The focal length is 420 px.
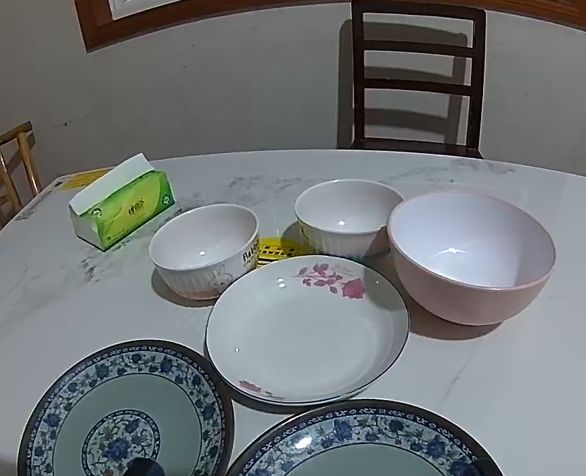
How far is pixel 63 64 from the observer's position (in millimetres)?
1232

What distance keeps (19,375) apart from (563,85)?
1437 mm

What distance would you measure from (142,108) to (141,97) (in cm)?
3.9

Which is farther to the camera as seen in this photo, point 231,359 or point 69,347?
point 69,347

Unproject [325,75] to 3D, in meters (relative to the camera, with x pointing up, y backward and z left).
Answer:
(0.492, -1.178, -0.090)

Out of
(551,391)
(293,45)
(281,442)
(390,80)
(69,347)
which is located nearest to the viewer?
(281,442)

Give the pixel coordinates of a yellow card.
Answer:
(275, 252)

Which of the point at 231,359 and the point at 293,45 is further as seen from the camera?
the point at 293,45

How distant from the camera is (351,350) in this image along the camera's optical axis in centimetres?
34.3

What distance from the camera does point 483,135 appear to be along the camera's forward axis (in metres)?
1.18

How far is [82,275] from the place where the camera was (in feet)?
1.65

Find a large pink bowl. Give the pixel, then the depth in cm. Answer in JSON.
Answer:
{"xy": [471, 255], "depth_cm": 40.3}

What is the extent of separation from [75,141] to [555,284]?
154.9 centimetres

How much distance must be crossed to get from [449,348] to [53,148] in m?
1.59

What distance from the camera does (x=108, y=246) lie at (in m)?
0.54

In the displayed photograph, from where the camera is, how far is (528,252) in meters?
0.35

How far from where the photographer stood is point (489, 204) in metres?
0.38

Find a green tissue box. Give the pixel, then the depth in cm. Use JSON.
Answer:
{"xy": [122, 204], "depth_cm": 54.4}

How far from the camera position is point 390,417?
0.872ft

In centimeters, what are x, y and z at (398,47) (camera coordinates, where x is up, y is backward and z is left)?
(52.0, -100.2, -26.3)

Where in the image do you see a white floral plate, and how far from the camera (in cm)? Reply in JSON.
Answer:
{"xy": [308, 326], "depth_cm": 37.5}
